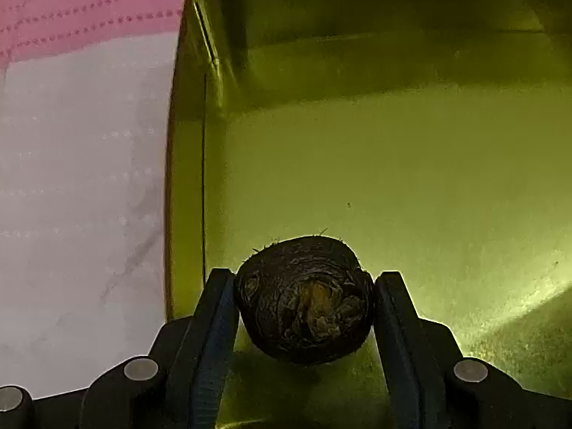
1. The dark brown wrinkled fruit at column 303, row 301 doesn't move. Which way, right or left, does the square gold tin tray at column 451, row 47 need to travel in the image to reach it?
left
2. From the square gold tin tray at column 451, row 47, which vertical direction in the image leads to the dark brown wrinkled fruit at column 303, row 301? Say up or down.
down
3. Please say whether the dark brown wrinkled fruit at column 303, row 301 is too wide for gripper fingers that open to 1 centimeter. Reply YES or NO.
YES
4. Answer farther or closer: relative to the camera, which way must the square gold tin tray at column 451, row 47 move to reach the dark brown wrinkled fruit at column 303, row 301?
closer
